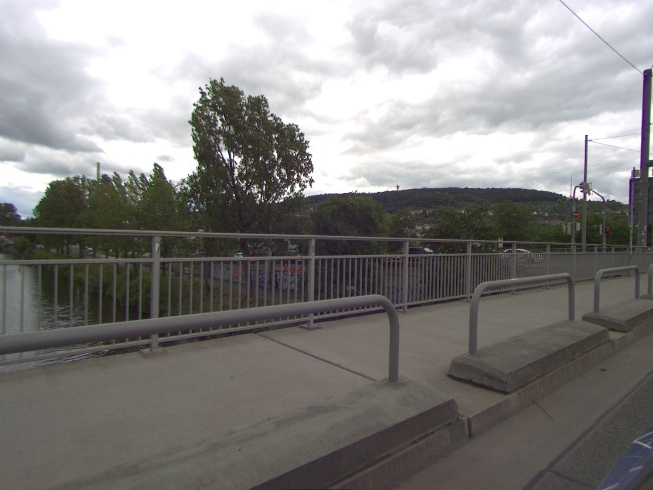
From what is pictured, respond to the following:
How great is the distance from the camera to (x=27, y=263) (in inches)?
144

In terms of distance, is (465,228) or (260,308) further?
(260,308)

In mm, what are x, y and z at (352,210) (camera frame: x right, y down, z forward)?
(2228, -2866, 35368)

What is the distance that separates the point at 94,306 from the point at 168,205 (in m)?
62.7

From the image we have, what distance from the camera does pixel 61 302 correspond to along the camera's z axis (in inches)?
154

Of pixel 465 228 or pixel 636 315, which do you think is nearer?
pixel 636 315

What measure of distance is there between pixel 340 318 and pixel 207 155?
2172 cm

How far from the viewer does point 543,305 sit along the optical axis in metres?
8.48

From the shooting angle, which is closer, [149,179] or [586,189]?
[586,189]

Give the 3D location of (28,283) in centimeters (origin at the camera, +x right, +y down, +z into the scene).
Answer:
(-278, 34, 374)

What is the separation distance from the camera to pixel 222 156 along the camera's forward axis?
163 ft

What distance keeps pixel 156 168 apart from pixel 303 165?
114 feet

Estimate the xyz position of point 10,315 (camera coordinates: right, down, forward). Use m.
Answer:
(-2.85, 0.61, 3.62)

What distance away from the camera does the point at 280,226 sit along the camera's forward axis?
159 ft

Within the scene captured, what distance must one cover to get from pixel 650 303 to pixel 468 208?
22755mm

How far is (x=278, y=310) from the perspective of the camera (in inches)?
1732

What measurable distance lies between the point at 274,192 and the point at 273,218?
437 cm

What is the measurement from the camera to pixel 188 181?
56.8 m

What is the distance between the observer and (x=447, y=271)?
829cm

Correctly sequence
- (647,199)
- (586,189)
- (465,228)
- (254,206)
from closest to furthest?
(647,199) → (465,228) → (586,189) → (254,206)

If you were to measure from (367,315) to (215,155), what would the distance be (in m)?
23.9

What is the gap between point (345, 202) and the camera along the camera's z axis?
35.8 m

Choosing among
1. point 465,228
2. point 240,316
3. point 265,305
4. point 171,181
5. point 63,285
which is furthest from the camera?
point 171,181
